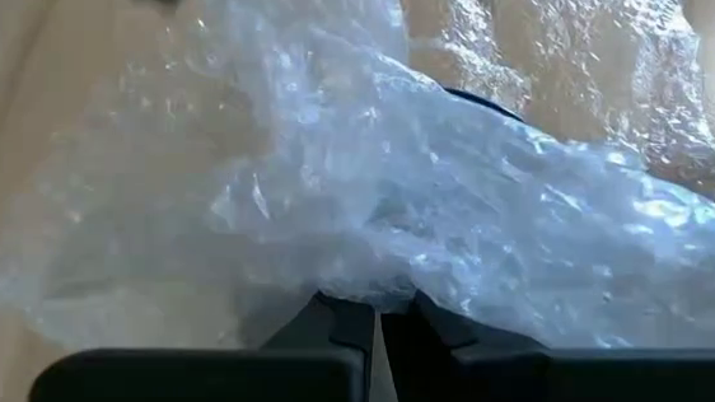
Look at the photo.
- straight-line distance the surface at (373, 277) to the surface at (48, 36): 18 centimetres.
- the surface at (373, 277)-the surface at (615, 153) closer to camera: The surface at (373, 277).
- the surface at (48, 36) distance from viewpoint: 17 centimetres.
